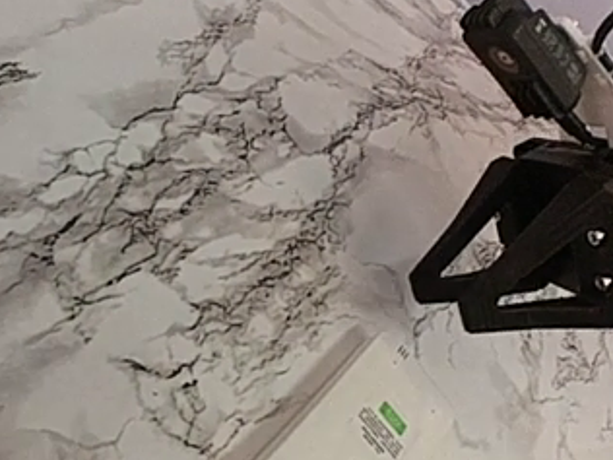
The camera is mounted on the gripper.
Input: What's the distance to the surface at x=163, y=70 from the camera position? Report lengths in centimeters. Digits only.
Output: 31.5
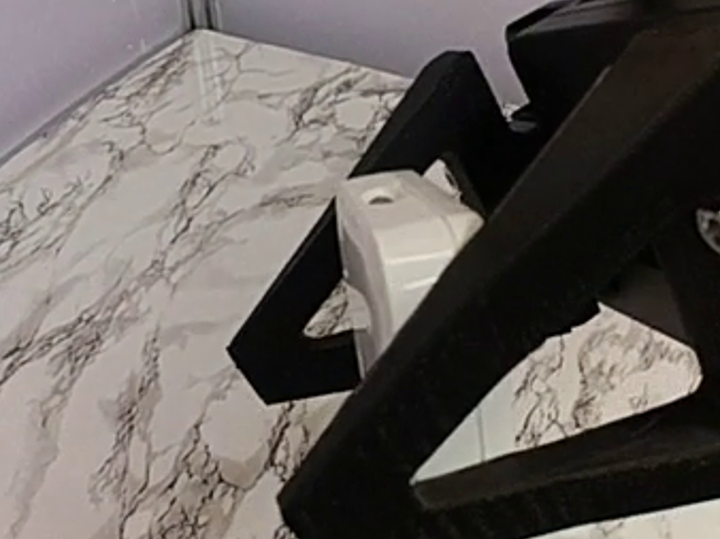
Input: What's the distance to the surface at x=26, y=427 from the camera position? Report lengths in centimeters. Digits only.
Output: 41.3
